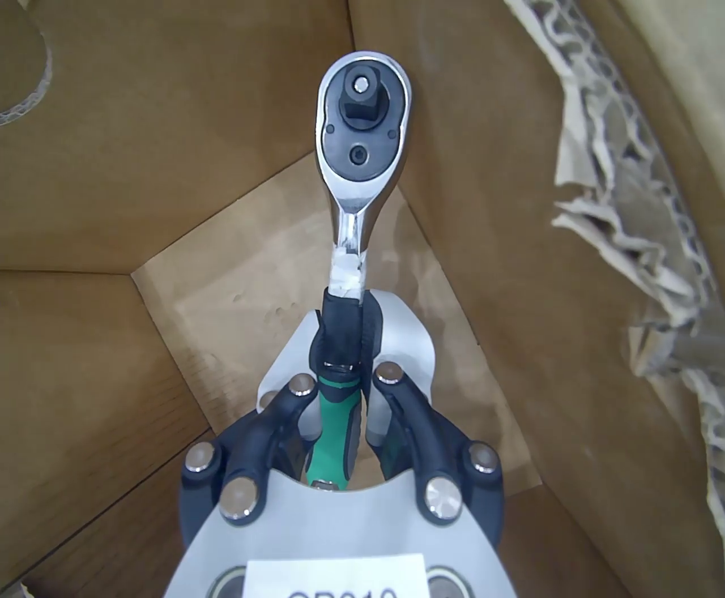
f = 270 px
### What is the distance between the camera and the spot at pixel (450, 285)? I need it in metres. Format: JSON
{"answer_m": 0.189}

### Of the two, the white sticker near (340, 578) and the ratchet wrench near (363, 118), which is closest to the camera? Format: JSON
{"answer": "white sticker"}

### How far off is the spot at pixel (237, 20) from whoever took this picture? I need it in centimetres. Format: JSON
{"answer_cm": 9.8}

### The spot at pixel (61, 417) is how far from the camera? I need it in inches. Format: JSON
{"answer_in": 5.8}

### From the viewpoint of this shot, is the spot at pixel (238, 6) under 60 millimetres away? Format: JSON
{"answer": false}

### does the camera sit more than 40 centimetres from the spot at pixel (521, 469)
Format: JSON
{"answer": false}

